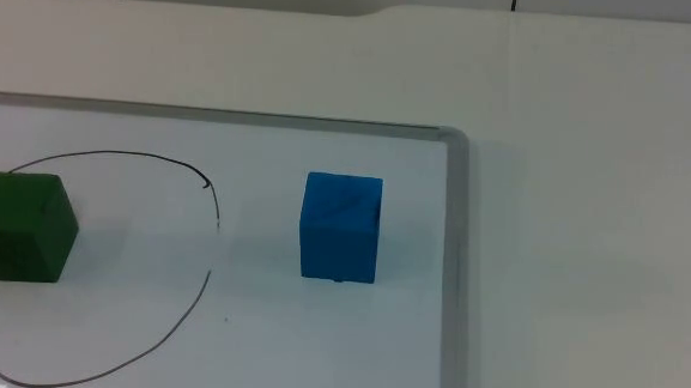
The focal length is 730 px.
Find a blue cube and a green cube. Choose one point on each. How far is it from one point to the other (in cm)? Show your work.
Blue cube: at (343, 226), depth ≈ 44.2 cm
Green cube: at (30, 241), depth ≈ 43.8 cm
Gap across the image ≈ 18.6 cm
Depth gap = 44.2 - 43.8 = 0.4 cm
Total distance = √(gap across the image² + depth gap²) = √(18.6² + 0.4²) = 18.6 cm
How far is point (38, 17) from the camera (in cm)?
68.2
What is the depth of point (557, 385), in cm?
43.7
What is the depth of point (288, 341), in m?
0.447
